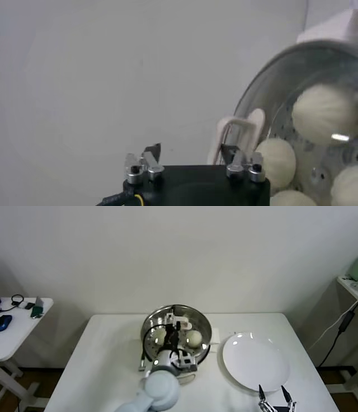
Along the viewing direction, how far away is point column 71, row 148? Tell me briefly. Looks like 508 millimetres.
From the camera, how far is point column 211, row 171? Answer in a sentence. That's 163 millimetres.
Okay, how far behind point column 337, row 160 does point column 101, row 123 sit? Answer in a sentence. I'd say 310 millimetres.
